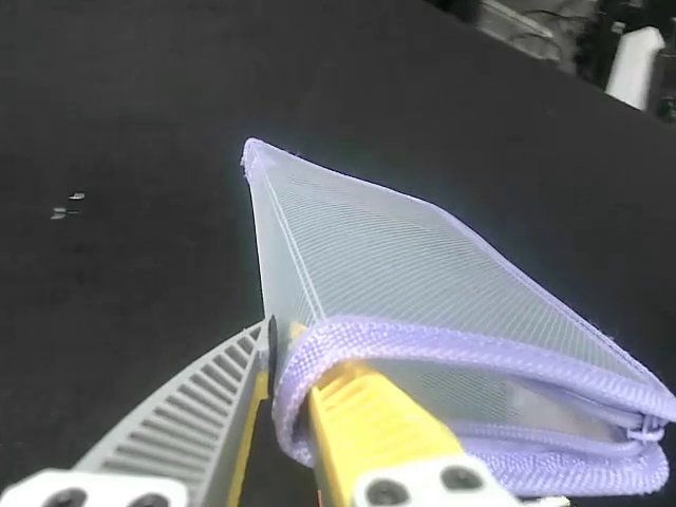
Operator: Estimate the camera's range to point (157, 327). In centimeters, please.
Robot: 31.5 cm
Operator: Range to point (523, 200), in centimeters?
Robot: 38.0 cm
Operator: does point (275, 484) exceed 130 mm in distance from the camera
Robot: Yes
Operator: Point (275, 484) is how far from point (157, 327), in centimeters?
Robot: 12.6 cm
